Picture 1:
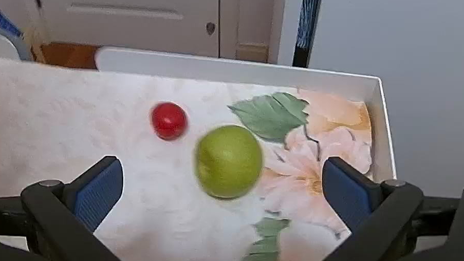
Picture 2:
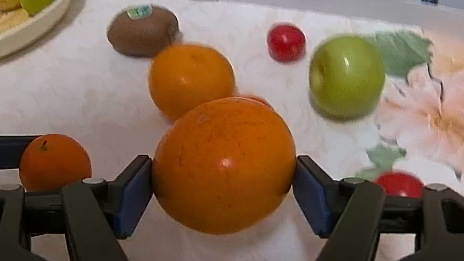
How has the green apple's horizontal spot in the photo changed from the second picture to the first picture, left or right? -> Left
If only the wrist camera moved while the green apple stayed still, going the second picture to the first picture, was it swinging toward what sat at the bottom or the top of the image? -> The top
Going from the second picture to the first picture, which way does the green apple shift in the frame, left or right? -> Left
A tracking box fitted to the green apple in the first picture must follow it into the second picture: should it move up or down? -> Up
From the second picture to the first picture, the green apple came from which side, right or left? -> Right
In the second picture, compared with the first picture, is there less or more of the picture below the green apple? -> More
